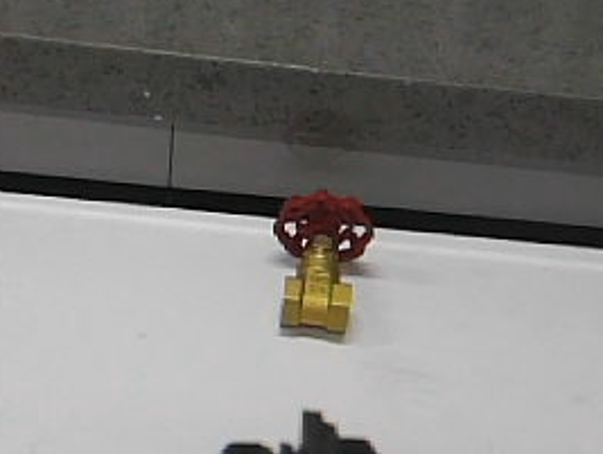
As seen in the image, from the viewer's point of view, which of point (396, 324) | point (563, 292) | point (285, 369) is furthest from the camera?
point (563, 292)

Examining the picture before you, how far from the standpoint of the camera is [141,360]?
20.72 inches

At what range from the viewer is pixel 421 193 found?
63.6cm

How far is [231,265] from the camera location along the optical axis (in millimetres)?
599

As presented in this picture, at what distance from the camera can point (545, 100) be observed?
0.594 metres

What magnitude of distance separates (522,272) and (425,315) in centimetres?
7.4

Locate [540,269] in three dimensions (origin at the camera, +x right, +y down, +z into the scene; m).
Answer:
(0.135, 0.024, 0.624)

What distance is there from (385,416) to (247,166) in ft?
0.601

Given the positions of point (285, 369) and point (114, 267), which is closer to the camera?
point (285, 369)

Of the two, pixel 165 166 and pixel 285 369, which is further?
pixel 165 166

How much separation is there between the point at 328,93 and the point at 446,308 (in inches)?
5.15

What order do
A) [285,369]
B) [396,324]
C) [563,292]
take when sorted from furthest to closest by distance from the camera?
[563,292] > [396,324] > [285,369]

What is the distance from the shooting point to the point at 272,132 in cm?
61.3

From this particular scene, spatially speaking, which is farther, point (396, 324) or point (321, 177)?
point (321, 177)

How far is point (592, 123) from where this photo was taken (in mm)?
601

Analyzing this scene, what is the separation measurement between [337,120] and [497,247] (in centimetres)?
12.1

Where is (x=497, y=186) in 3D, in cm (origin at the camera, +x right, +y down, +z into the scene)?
(11.2, -2.3, 63.0)

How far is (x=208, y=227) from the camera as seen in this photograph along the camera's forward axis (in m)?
0.628

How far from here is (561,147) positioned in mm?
612

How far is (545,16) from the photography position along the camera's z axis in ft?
2.250

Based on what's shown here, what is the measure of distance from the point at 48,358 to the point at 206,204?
0.157 metres

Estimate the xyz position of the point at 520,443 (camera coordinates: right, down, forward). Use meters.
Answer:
(0.100, 0.099, 0.506)

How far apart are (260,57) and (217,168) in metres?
0.072
